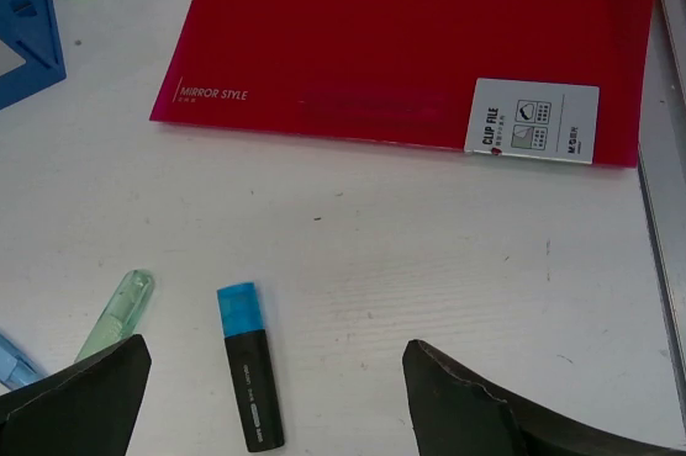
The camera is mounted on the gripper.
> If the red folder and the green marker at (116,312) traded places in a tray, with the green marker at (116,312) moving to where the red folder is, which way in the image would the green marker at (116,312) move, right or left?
right
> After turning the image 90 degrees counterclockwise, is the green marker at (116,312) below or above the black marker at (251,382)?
below
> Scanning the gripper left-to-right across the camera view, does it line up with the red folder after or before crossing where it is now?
after
